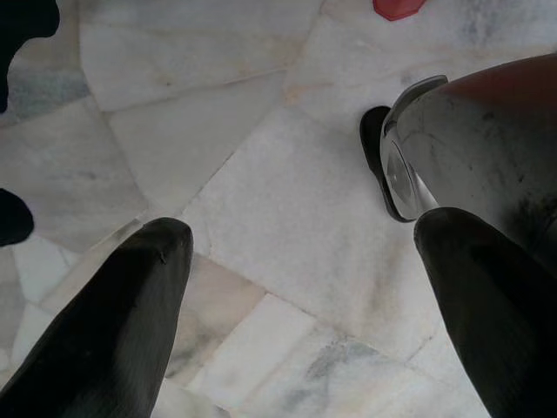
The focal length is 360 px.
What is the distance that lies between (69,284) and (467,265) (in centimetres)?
81.5

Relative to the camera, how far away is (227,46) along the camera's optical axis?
57.7cm

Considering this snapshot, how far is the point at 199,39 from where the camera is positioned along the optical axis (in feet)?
1.902

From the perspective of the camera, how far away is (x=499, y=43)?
0.527 metres

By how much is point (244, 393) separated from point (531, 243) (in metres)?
0.757

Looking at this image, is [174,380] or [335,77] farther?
[174,380]

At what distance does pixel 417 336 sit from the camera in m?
0.650

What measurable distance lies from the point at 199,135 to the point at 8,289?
0.543 meters

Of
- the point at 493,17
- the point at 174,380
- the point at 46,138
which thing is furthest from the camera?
the point at 174,380

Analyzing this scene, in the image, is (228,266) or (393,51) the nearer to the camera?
(393,51)

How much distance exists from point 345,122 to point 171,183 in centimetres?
32.3

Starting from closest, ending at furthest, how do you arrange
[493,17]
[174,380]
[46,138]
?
1. [493,17]
2. [46,138]
3. [174,380]

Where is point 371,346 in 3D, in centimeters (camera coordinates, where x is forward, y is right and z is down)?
(66.6, 16.7, 26.0)

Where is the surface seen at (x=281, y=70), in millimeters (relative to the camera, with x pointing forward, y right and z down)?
(574, -1, -222)

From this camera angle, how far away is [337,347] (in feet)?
2.217

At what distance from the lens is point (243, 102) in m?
0.593

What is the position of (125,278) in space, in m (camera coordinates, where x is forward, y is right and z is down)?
(0.067, -0.030, 0.013)

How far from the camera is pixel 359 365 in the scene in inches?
26.73

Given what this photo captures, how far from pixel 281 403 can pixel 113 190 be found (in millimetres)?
539

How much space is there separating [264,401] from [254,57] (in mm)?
662

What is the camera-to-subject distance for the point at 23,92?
62.8cm

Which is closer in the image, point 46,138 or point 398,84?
point 398,84

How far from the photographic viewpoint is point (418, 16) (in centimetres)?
53.1
